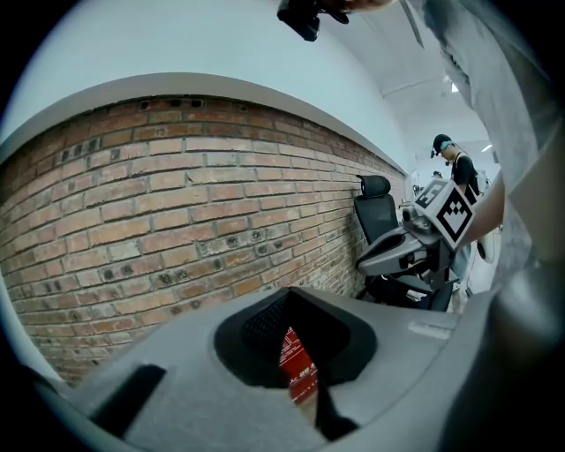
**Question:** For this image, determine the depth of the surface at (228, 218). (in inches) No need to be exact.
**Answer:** 17 inches

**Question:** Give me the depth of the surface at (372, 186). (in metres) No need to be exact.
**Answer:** 0.77 metres

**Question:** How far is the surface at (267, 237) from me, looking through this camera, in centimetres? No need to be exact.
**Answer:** 53 centimetres

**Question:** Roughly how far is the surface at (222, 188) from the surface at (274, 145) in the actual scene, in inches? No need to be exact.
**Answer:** 12 inches

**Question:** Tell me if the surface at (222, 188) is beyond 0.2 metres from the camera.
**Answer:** Yes

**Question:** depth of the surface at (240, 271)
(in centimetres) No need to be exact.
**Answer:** 47 centimetres

